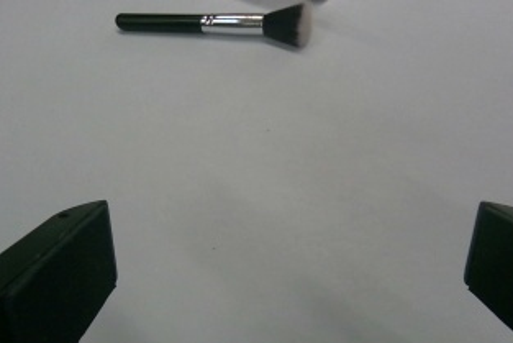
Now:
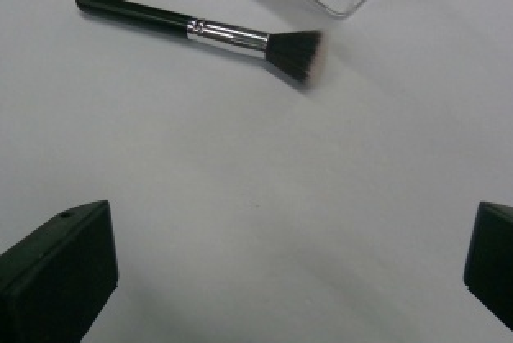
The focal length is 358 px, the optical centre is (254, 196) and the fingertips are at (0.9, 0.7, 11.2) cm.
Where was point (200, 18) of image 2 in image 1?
[210, 13]
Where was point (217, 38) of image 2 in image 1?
[224, 25]
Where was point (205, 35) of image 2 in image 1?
[215, 24]
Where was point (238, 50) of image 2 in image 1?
[241, 31]
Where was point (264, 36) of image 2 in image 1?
[260, 16]
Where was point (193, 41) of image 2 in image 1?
[206, 33]
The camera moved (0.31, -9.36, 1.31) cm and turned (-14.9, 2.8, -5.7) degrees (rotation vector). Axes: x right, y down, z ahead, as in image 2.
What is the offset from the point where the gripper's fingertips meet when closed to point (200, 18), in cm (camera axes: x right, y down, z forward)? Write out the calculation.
In image 1: (210, 13)
Lens distortion: small
Corrected for the turn = (210, 13) rotated by (14.9, -2.8, 5.7) degrees = (209, -133)
Parallax in y = -133 − 18 = -151 px
Pixels from centre = -133 − 196 = -329 px
Depth = (focal length × move down − pixels from centre × move ahead) / parallax = (358 × (-9.36) − (-329) × 1.31) / (-151) = (-3350.88 − (-430.99)) / (-151) = -2919.89 / (-151) = 19.3 cm
Right of the camera = (x − centre x) × depth / focal length = (200 − 254) × 19.3 / 358 = -2.9 cm
Down from the camera = (y − centre y) × depth / focal length = (18 − 196) × 19.3 / 358 = -9.6 cm
From the fingertips = (right, down, depth) − fingertips = (-2.9, -9.6, 19.3) − (0.9, 0.7, 11.2) = (-3.8, -10.3, 8.1) cm
Between the fingers? no
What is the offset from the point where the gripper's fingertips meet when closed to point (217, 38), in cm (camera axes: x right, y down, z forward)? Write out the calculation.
In image 1: (224, 25)
Lens distortion: small
Corrected for the turn = (224, 25) rotated by (14.9, -2.8, 5.7) degrees = (225, -114)
Parallax in y = -114 − 38 = -152 px
Pixels from centre = -114 − 196 = -310 px
Depth = (focal length × move down − pixels from centre × move ahead) / parallax = (358 × (-9.36) − (-310) × 1.31) / (-152) = (-3350.88 − (-406.1)) / (-152) = -2944.78 / (-152) = 19.4 cm
Right of the camera = (x − centre x) × depth / focal length = (217 − 254) × 19.4 / 358 = -2.0 cm
Down from the camera = (y − centre y) × depth / focal length = (38 − 196) × 19.4 / 358 = -8.6 cm
From the fingertips = (right, down, depth) − fingertips = (-2.0, -8.6, 19.4) − (0.9, 0.7, 11.2) = (-2.9, -9.3, 8.2) cm
Between the fingers? no
